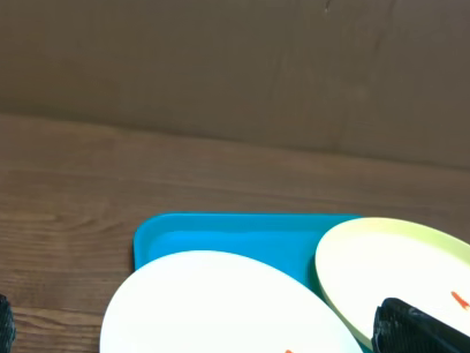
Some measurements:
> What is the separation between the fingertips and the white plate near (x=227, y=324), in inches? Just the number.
8
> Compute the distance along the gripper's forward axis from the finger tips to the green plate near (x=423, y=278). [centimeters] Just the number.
21
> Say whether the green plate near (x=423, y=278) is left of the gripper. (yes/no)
No.
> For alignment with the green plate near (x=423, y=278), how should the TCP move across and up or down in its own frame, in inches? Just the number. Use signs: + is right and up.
[9, -7]
